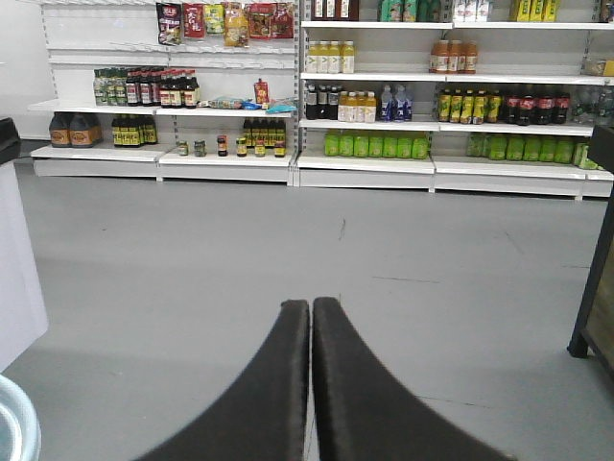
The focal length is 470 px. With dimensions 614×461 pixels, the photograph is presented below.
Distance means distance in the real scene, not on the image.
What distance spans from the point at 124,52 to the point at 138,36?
0.156 meters

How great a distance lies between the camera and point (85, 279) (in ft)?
6.732

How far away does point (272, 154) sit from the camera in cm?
335.5

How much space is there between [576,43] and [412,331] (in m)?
2.434

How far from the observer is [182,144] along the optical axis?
333.5 cm

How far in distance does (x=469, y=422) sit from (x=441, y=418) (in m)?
1.448

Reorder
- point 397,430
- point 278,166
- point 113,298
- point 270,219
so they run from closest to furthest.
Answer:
point 397,430
point 113,298
point 270,219
point 278,166

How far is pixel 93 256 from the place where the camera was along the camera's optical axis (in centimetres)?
225.4

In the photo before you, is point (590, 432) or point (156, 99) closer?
point (590, 432)

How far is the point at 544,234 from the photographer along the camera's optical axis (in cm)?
252.7

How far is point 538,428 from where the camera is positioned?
4.313 feet

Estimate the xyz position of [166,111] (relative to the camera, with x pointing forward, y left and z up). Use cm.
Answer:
(320.2, 91.7, 69.2)

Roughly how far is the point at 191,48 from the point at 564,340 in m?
2.865

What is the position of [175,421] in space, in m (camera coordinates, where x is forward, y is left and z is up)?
(1.332, 0.355, -0.572)

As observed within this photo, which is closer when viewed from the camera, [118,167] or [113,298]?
[113,298]

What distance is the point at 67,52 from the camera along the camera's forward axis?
3.458m

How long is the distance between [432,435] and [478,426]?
1.446 m

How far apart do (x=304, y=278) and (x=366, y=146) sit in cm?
146.7

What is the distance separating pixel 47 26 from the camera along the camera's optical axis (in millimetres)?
3431

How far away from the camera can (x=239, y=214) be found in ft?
9.049

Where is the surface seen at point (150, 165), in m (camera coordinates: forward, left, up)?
(3.298, 1.057, 0.341)

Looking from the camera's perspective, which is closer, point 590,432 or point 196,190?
point 590,432

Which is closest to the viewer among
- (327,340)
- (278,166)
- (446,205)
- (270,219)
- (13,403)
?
(327,340)
